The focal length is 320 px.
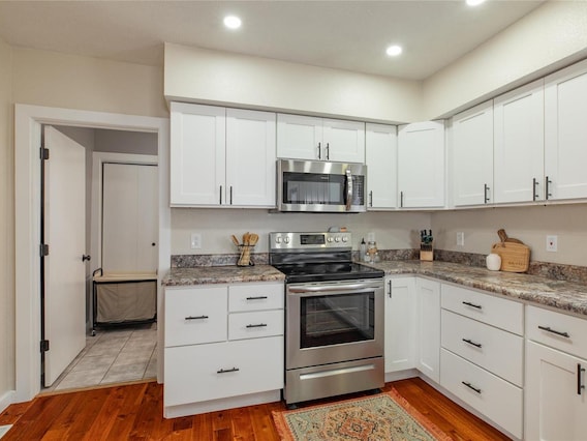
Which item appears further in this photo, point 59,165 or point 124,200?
point 124,200

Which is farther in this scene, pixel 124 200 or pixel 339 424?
pixel 124 200

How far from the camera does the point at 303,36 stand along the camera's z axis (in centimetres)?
216

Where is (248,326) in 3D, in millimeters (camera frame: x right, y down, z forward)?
(-303, 724, 2183)

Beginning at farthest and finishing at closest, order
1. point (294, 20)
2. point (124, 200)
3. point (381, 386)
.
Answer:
point (124, 200)
point (381, 386)
point (294, 20)

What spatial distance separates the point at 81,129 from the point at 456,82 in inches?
153

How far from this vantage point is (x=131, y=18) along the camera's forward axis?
201cm

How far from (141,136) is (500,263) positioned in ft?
14.3

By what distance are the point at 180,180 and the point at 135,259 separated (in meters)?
2.35

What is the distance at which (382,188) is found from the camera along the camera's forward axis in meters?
2.81

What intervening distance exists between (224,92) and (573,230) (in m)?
2.55

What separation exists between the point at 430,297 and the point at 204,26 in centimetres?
247

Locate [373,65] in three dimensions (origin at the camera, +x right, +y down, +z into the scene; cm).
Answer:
(66, -126, 255)

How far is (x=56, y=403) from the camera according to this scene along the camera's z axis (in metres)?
2.35

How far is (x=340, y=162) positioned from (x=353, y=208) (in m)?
0.41

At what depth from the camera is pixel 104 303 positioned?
3.81m

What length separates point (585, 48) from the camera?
61.8 inches

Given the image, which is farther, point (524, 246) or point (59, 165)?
point (59, 165)

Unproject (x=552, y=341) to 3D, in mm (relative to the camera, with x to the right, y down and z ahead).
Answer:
(1287, 597, 1512)

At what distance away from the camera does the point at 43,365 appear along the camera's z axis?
2.59 m

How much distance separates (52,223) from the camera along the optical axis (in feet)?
8.52

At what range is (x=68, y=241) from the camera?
289 cm

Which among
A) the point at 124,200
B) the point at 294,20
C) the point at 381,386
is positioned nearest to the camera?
the point at 294,20
